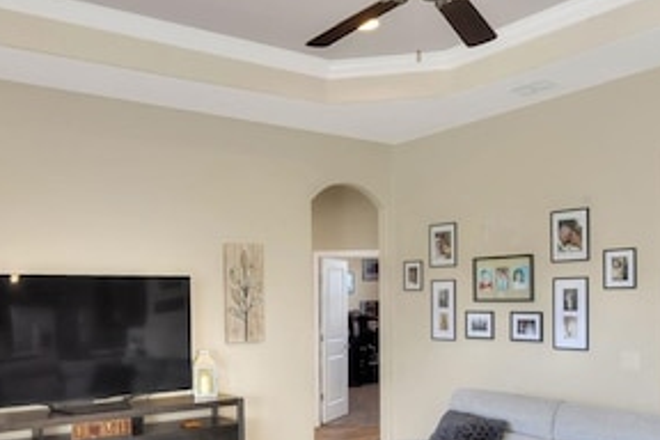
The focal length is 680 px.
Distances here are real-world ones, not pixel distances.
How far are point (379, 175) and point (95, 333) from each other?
2979mm

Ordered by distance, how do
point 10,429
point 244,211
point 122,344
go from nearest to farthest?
point 10,429, point 122,344, point 244,211

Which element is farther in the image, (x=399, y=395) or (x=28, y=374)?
(x=399, y=395)

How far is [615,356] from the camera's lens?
4545mm

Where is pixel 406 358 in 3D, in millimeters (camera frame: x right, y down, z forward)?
(666, 1248, 5995)

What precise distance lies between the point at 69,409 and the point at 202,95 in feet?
7.54

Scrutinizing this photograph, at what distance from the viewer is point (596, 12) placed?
4.17 meters

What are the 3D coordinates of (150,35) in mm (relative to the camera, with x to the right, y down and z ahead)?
(-1119, -1106, 4327)

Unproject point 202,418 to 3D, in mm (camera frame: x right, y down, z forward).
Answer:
(-939, 1456, 4793)

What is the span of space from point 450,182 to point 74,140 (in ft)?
9.71

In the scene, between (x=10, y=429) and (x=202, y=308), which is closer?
(x=10, y=429)

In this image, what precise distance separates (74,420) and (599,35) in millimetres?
3831

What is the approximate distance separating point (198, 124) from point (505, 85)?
2.21 metres

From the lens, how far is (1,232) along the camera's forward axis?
14.0 ft

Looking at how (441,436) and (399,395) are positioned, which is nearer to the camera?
(441,436)

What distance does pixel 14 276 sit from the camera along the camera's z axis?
417cm

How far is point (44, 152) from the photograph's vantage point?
452 cm

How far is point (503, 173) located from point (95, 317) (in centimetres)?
319

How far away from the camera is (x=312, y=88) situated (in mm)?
5068

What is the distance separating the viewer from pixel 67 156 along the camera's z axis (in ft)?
15.1

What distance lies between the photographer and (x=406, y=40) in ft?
15.4

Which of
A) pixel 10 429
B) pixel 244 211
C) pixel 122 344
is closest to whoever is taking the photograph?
pixel 10 429

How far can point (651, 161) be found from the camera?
14.7 ft
